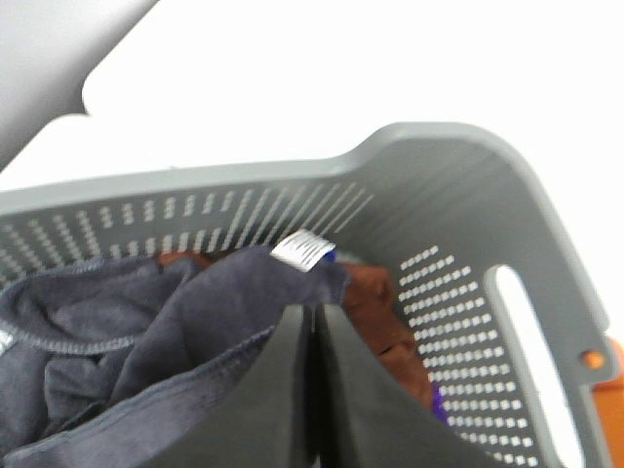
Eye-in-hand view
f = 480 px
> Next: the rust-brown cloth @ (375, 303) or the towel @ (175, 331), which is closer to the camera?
The towel is nearer the lens.
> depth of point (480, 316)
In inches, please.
Roughly 12.0 inches.
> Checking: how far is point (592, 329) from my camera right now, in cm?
It's roughly 23.7 centimetres from the lens.
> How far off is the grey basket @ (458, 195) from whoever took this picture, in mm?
288 millimetres.
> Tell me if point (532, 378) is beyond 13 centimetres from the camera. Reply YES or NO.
YES
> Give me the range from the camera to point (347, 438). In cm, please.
The camera is 6.5 centimetres from point (347, 438).
